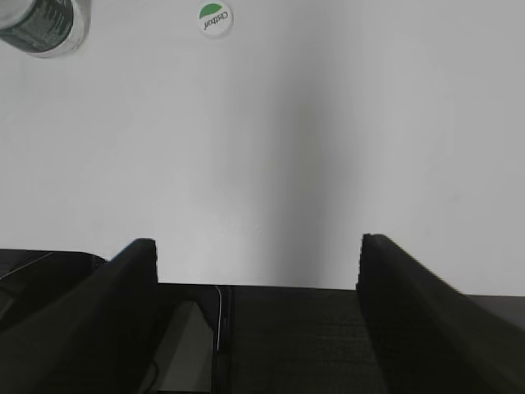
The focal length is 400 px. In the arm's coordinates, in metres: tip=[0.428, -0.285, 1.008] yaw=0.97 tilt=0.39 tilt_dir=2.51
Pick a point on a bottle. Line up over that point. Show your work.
Bottle: pixel (43, 28)
Spot straight below the gripper: (252, 202)
Error right in the image: about -0.142 m
Error up in the image: about 0.126 m
Image right, in the arm's axes = (cos(yaw), sin(yaw)) = (cos(0.97), sin(0.97)) = (0.565, 0.825)
Image up, in the arm's axes = (-sin(yaw), cos(yaw)) = (-0.825, 0.565)
Move = error right * image right + error up * image up = -0.142 * (0.565, 0.825) + 0.126 * (-0.825, 0.565) = (-0.184, -0.046) m
Target = tip + move = (0.428, -0.285) + (-0.184, -0.046) = (0.244, -0.331) m
Distance to move = sqrt((-0.184)^2 + (-0.046)^2) = 0.190 m
Already lined up (within 0.02 m)? 0.190 >= 0.02, so no
